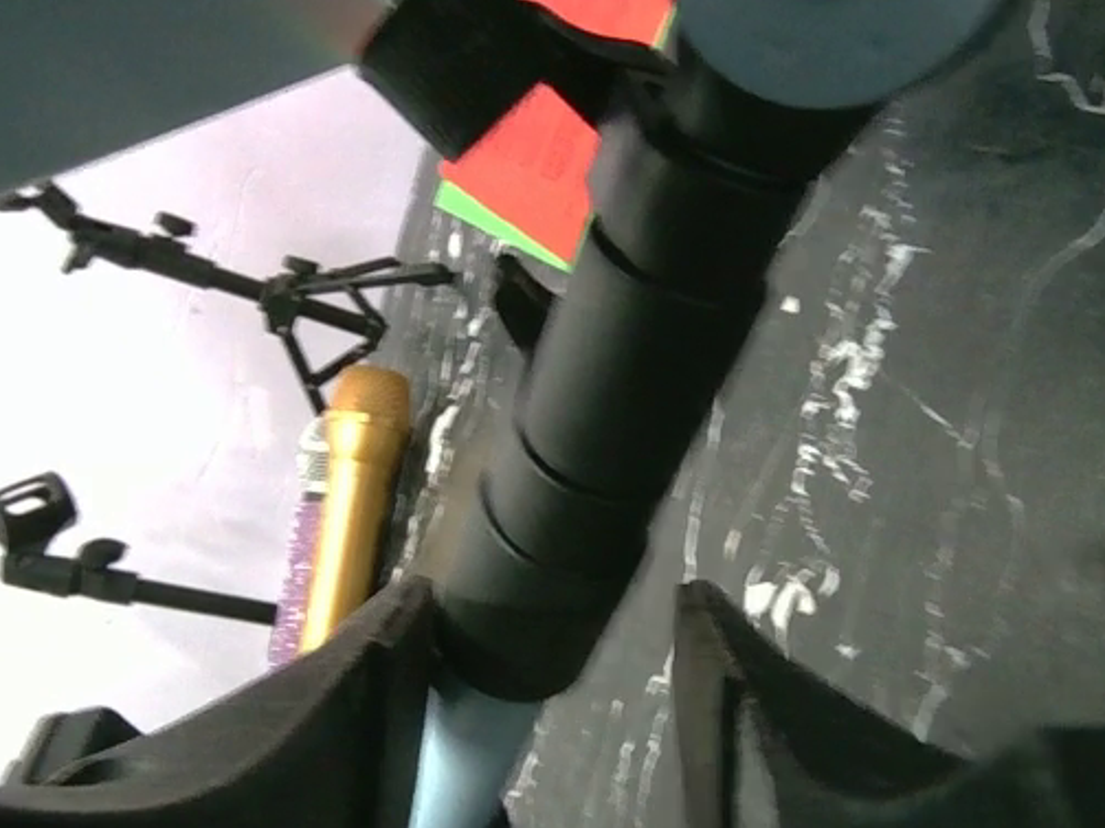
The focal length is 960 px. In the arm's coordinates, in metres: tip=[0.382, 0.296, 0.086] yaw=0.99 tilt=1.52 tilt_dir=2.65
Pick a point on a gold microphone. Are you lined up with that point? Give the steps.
Gold microphone: pixel (365, 420)
Spot straight below the gripper: (892, 680)
Offset right in the image: about -0.294 m
Offset up in the image: about 0.249 m
Image right, in the arm's axes = (cos(yaw), sin(yaw)) = (cos(0.99), sin(0.99)) = (0.549, 0.836)
Image up, in the arm's axes = (-sin(yaw), cos(yaw)) = (-0.836, 0.549)
Move = offset right * image right + offset up * image up = -0.294 * (0.549, 0.836) + 0.249 * (-0.836, 0.549) = (-0.370, -0.109) m
Goal = tip + move = (0.382, 0.296) + (-0.370, -0.109) = (0.012, 0.187) m
Length of the move = sqrt((-0.370)^2 + (-0.109)^2) = 0.386 m
Lined up (within 0.02 m)? 0.386 >= 0.02, so no
